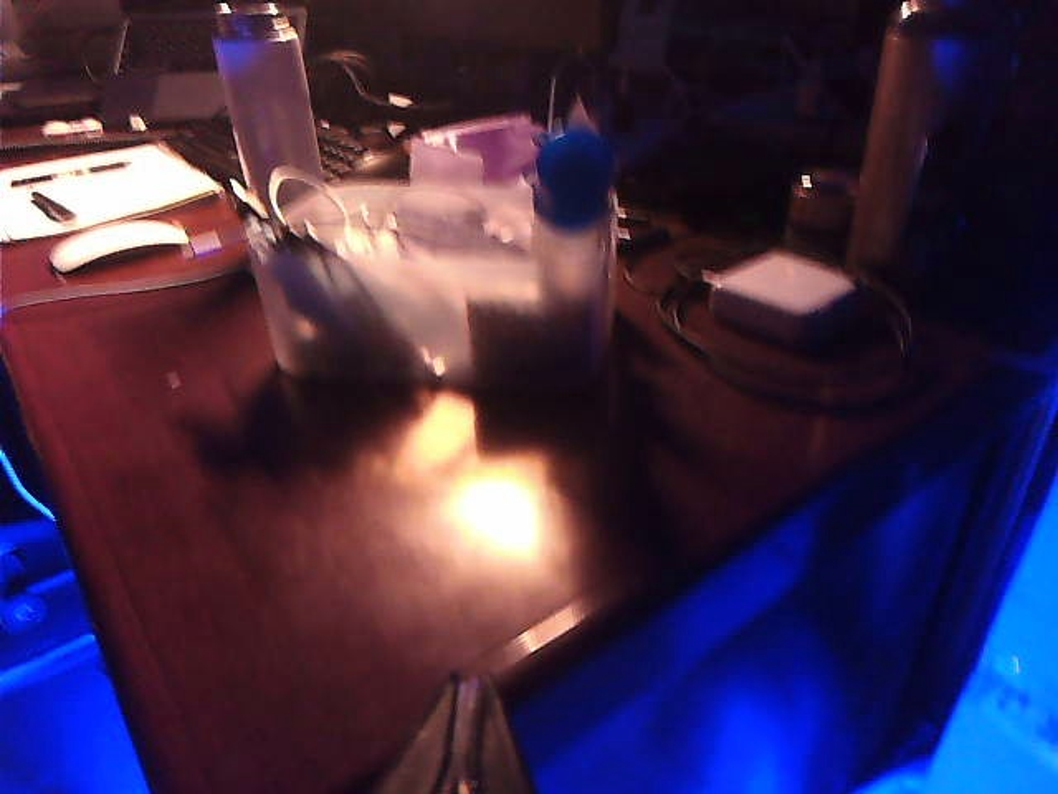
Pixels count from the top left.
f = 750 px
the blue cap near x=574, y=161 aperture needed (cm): 4
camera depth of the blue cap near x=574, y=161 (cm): 36
